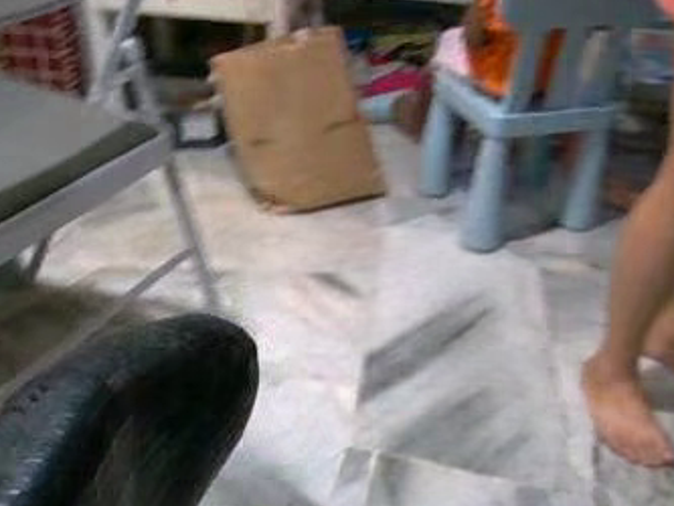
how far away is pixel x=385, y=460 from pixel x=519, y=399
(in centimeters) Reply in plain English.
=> It's about 24.8 centimeters.
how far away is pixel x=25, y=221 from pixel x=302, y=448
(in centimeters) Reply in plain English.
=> It's about 47.3 centimeters.
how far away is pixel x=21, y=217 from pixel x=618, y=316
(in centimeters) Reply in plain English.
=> It's about 77.8 centimeters.
